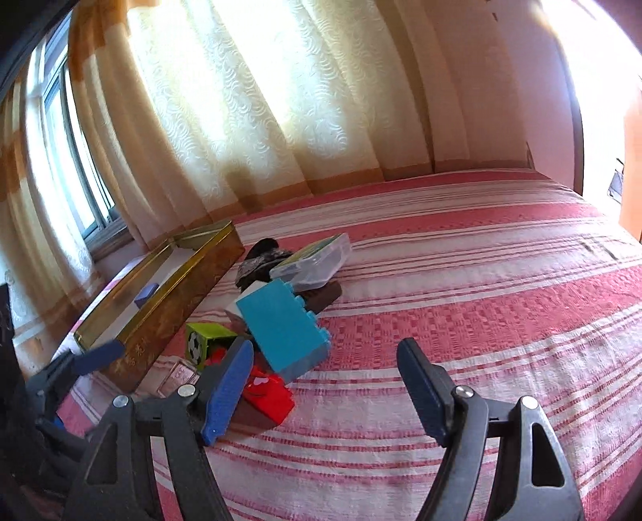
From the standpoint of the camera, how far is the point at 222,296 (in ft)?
0.93

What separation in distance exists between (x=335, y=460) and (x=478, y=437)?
0.299 ft

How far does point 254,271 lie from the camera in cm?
25.3

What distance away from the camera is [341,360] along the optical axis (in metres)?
0.17

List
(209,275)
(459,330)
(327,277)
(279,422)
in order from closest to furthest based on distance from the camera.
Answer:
1. (279,422)
2. (459,330)
3. (327,277)
4. (209,275)

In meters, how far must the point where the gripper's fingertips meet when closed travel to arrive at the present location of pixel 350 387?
0.04

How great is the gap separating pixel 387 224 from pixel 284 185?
27.2cm

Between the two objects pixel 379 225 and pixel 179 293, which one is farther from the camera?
pixel 379 225

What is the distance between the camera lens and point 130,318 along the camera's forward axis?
0.30 m

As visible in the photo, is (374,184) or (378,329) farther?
(374,184)

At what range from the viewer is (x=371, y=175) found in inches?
18.09

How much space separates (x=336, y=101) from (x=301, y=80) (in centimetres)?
7.8

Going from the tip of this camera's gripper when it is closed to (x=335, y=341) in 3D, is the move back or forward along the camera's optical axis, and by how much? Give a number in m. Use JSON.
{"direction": "forward", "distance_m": 0.055}

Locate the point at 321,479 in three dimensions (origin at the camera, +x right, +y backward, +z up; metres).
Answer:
(-0.001, -0.101, -0.111)

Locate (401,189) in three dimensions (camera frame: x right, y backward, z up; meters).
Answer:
(0.139, -0.411, 0.156)

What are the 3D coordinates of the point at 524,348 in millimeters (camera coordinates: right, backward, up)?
(136, -121, -50)

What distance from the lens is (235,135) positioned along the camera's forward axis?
42.9 cm

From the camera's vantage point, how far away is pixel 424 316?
0.579 ft

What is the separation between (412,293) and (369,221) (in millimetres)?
165

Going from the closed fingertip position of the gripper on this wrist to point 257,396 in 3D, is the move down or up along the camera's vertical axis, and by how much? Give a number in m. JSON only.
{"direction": "down", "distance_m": 0.032}

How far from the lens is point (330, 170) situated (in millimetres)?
465

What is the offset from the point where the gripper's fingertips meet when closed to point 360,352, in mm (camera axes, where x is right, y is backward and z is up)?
(25, -39, -18)

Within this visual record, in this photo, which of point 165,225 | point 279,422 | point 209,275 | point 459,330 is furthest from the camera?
point 165,225

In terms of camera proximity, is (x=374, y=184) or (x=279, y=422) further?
(x=374, y=184)

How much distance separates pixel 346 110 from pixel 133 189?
1.872 ft

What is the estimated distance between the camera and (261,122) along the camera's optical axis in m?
0.39

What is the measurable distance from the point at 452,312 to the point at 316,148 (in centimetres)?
40.4
